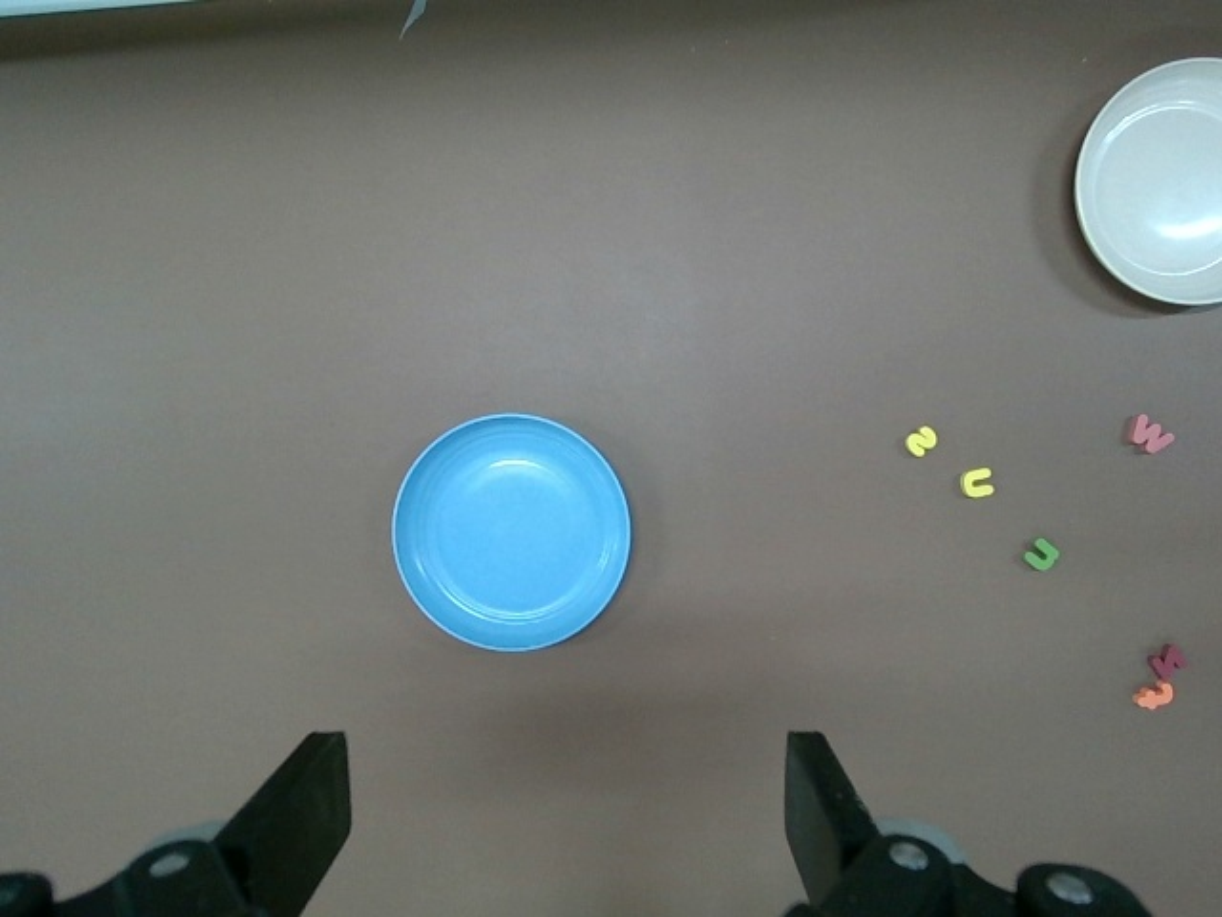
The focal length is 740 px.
The blue plate has a width of 0.20 m.
